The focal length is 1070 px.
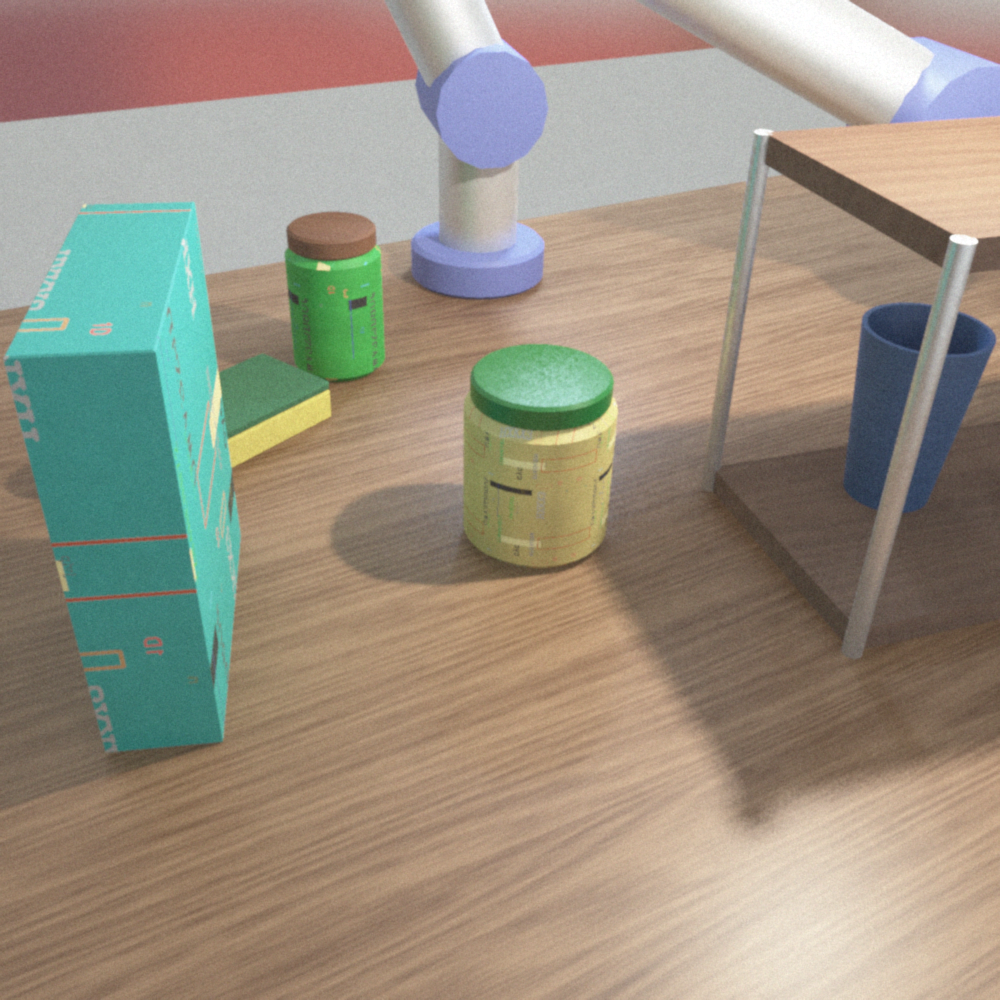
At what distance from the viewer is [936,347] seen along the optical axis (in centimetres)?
46.6

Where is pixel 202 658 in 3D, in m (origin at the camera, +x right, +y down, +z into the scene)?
(-0.132, 0.070, 0.477)

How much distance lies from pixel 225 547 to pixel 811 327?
22.17 inches

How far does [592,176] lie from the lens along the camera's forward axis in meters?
4.110

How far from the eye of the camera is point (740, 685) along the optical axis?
548mm

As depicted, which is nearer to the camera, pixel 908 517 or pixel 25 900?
pixel 25 900

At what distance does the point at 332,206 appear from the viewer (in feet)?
12.331

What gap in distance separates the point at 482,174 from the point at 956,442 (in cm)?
43.8

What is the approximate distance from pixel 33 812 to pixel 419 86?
2.220ft

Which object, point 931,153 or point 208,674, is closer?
point 208,674

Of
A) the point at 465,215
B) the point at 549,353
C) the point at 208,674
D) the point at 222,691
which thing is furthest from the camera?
the point at 465,215

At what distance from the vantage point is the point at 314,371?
0.804 m

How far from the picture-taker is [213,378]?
560 mm

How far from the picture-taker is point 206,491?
1.660 feet

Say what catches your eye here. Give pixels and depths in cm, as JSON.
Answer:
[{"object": "jar", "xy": [538, 454], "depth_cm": 57.5}]

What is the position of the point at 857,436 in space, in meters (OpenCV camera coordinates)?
(0.214, -0.038, 0.644)

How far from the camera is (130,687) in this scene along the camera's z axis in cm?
48.0

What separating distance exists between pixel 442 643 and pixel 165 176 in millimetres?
3852
